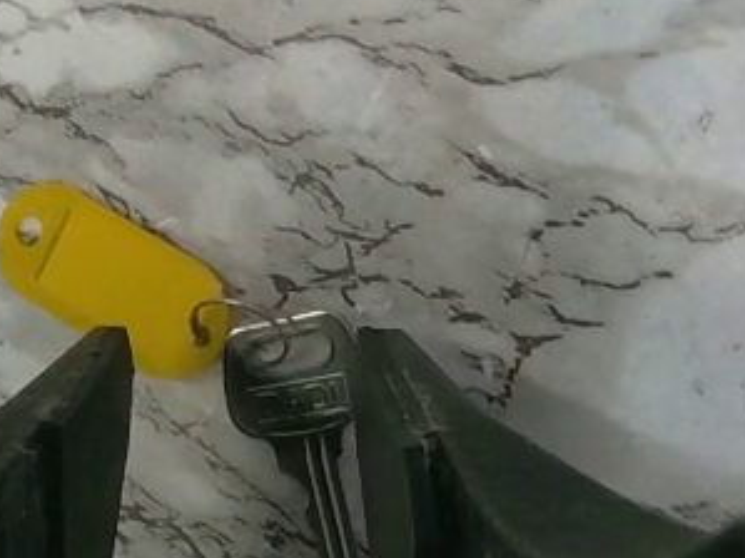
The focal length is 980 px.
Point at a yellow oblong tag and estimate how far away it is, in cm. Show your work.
Position in the image: (73, 257)
Edges: (82, 327), (144, 231)
Size in the image = √((144 - 82)² + (327 - 231)²) = 114 px
Real size ≈ 2.1 cm
Distance = focal length × real size / size in the image = 980 × 2.1 / 114 = 18.1 cm
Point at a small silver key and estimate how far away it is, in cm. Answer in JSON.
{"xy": [290, 367], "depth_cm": 16.9}
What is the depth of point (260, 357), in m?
0.170
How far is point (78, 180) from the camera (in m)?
0.180
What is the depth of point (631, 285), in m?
0.155
